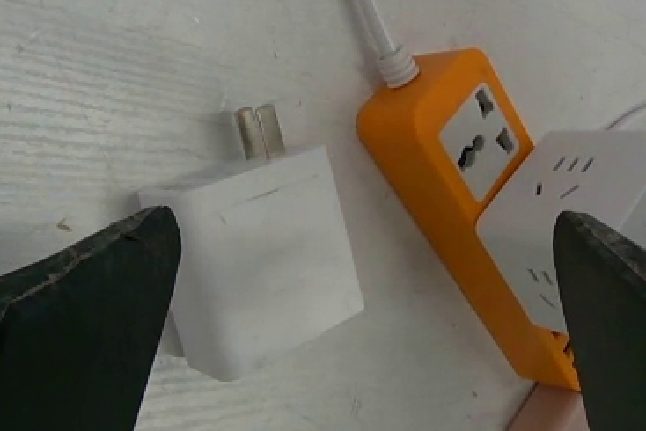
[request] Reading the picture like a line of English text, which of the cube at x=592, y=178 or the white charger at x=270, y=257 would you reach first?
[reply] the white charger
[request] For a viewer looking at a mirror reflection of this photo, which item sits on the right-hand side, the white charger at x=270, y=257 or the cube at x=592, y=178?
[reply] the white charger
